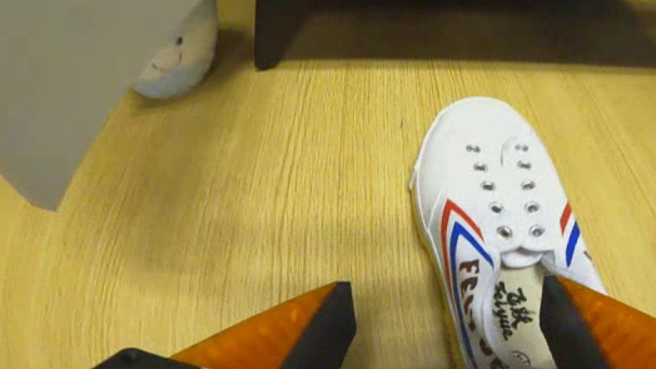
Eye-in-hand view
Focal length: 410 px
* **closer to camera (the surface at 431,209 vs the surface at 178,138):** the surface at 431,209
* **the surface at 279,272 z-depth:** 25.5 centimeters
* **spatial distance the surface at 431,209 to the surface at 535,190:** 6.0 centimeters
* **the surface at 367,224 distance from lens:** 26.8 centimeters
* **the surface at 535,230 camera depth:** 18.9 centimeters
